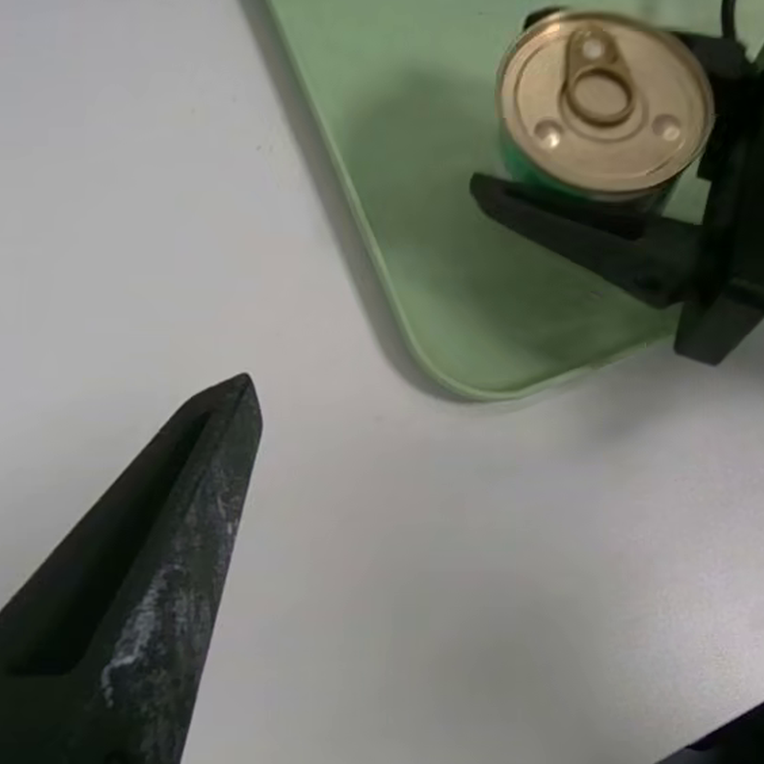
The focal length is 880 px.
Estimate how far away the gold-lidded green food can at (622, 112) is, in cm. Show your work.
True size ≈ 6.8 cm
Edges: (497, 77), (709, 136)
Apparent size = √((709 - 497)² + (136 - 77)²) = 220 px
Distance from the camera = focal length × true size / apparent size = 880 × 6.8 / 220 = 27.2 cm
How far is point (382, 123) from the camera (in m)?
0.328
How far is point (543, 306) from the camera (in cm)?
33.5
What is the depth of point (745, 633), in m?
0.339
